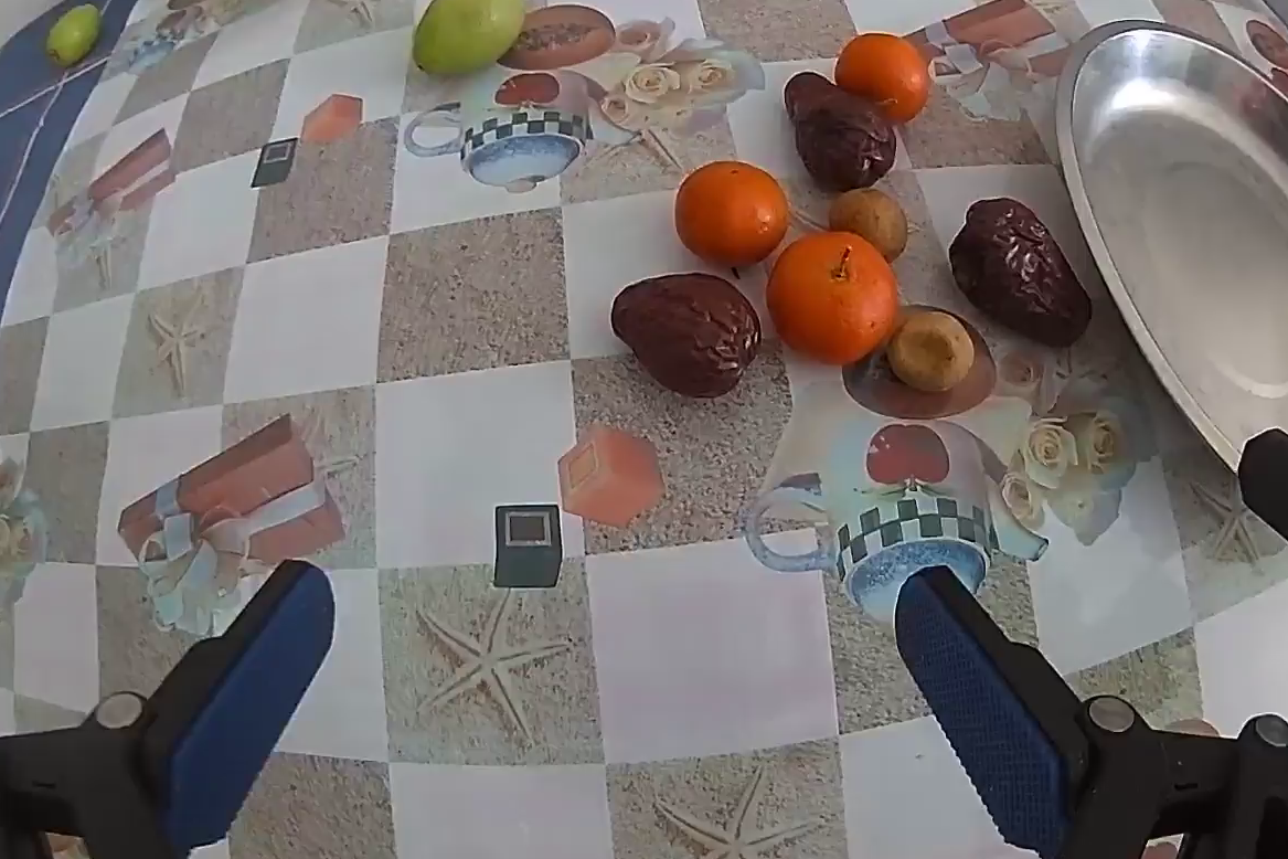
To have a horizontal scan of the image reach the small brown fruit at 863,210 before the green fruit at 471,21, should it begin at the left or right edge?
right
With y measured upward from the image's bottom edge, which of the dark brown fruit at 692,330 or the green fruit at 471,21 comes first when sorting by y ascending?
the dark brown fruit
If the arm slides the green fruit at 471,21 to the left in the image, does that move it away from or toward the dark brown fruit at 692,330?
away from
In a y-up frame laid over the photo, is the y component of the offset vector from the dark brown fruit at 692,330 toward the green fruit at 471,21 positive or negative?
positive
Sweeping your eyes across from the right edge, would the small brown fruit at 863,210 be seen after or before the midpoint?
before
